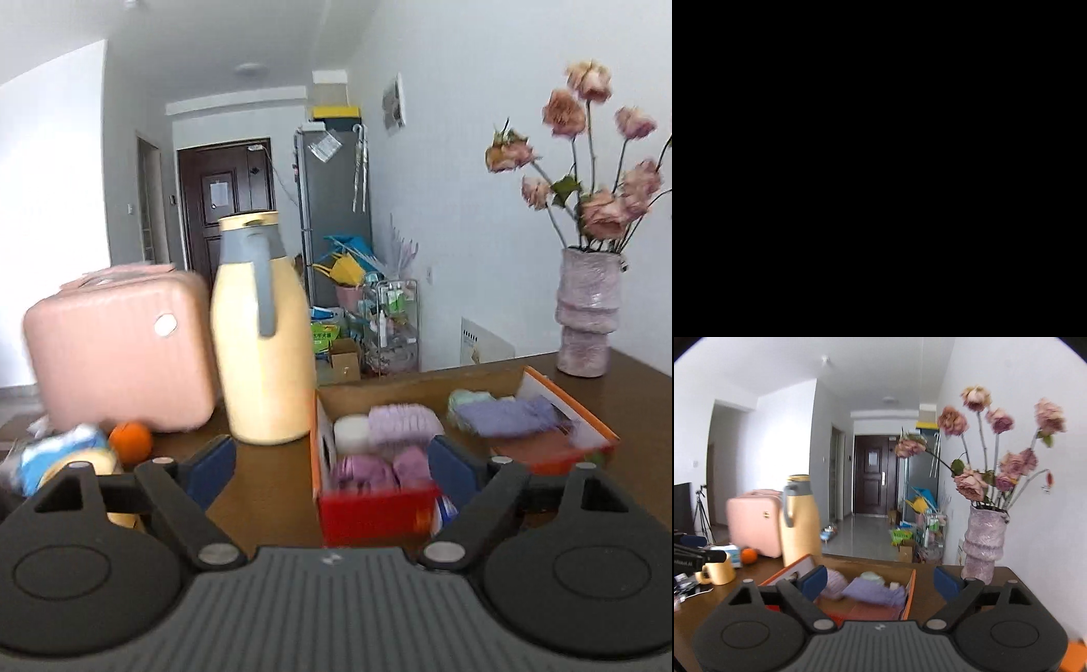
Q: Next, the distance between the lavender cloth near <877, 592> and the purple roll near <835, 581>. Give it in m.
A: As the crow flies, the lavender cloth near <877, 592> to the purple roll near <835, 581> is 0.11 meters.
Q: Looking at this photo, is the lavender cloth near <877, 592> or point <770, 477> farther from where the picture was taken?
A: Of the pair the lavender cloth near <877, 592> and point <770, 477>, the one farther out is point <770, 477>.
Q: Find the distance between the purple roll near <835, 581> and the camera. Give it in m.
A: From the viewpoint of this photo, the purple roll near <835, 581> is 0.44 meters away.
